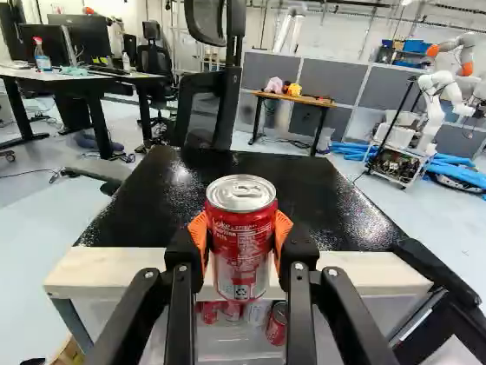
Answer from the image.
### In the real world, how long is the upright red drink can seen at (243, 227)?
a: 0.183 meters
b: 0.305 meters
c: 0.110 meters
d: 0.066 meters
c

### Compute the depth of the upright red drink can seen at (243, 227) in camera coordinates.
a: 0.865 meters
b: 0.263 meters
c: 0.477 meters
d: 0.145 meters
d

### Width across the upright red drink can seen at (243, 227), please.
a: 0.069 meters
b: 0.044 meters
b

